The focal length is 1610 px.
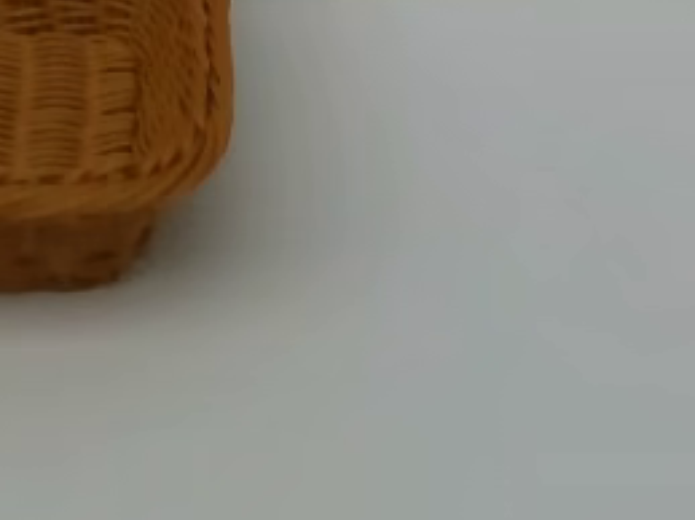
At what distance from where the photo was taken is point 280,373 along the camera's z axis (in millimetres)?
523

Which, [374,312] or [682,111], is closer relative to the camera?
[374,312]

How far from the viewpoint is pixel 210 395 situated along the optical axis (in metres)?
0.515

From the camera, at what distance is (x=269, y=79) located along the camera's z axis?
2.115 feet

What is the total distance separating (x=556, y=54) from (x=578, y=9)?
3.4 cm

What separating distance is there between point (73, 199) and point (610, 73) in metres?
0.254

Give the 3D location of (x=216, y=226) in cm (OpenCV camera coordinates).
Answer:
(-4.7, -1.2, 57.7)

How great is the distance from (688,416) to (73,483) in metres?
0.192

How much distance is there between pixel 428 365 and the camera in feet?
1.731

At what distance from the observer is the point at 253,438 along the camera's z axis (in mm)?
501

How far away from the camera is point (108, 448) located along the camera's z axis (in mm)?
495

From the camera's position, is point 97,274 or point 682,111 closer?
point 97,274

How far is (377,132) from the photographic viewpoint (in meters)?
0.621

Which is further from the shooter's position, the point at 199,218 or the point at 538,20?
the point at 538,20

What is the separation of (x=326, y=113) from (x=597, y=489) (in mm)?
204

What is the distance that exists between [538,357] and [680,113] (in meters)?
0.146

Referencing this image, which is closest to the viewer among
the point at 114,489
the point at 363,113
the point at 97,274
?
the point at 114,489

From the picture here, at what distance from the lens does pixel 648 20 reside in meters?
0.681

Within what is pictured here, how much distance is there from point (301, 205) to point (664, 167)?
5.22 inches

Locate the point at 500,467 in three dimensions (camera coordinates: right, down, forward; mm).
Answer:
(47, 63, 496)

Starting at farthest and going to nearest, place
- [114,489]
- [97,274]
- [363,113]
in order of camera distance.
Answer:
[363,113], [97,274], [114,489]

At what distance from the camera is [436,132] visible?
2.042 ft

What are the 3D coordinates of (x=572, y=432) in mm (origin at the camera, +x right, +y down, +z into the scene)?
(70, 54, 507)
